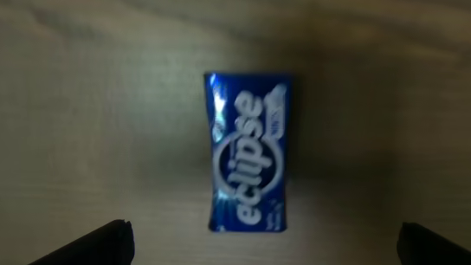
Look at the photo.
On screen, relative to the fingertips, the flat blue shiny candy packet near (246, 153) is higher.
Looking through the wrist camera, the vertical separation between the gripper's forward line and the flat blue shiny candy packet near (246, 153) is 0.6 cm up.
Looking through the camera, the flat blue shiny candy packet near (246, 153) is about 12.9 cm away.
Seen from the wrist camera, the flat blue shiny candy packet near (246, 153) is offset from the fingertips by 1.1 cm to the left.
